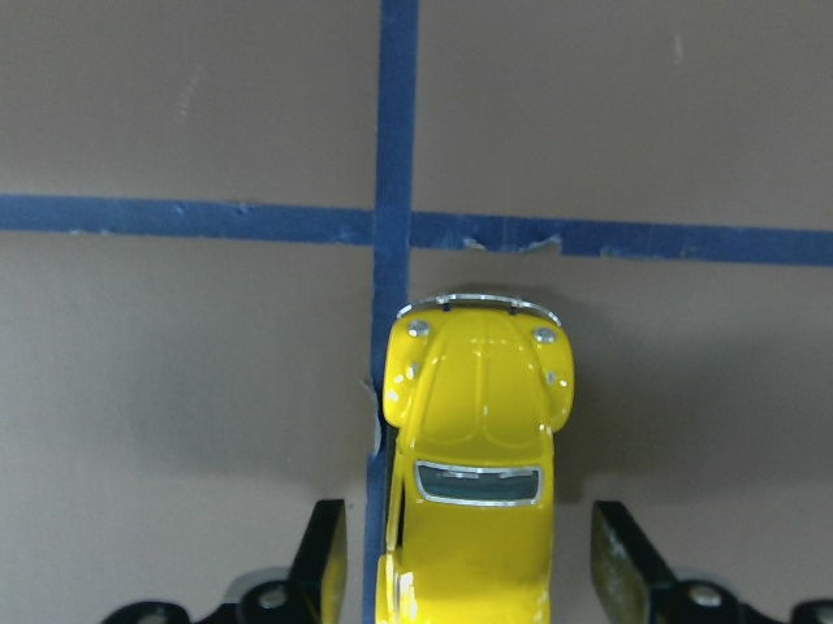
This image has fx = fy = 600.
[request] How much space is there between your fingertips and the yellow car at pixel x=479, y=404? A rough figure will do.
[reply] around 4 cm
